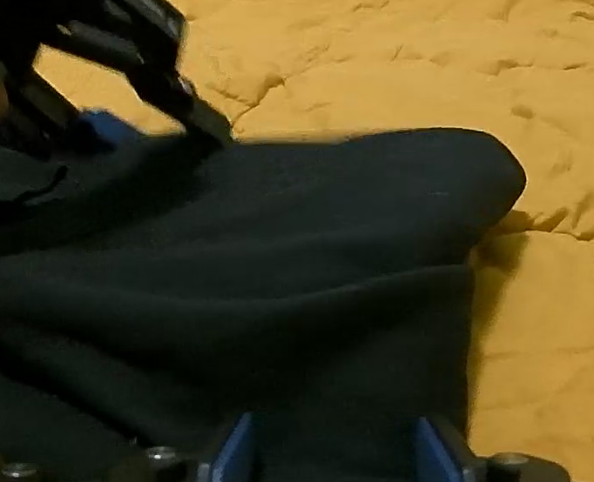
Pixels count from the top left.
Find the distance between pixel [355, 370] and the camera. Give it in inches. 6.2 in, roughly.
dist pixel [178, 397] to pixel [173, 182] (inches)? Just about 4.8 in.
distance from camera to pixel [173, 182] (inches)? Around 10.3 in.
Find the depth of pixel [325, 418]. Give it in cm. Maybe 15.0 cm.
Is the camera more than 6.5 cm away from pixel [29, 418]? Yep
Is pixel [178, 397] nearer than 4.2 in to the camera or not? Nope
